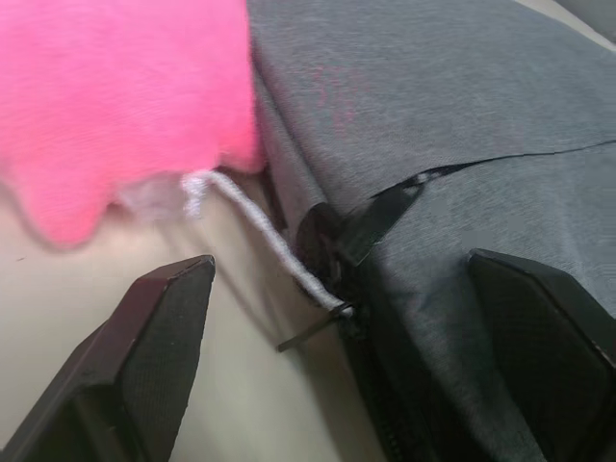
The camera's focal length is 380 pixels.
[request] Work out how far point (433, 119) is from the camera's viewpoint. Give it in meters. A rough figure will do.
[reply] 0.13m, roughly.
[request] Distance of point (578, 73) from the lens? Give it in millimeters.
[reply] Depth: 178mm.
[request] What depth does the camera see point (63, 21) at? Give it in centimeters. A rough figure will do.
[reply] About 10cm.
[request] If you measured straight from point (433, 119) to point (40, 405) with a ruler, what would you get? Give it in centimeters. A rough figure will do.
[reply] Around 12cm.
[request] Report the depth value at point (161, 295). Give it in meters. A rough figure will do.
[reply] Approximately 0.07m.
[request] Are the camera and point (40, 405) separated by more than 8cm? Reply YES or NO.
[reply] NO.
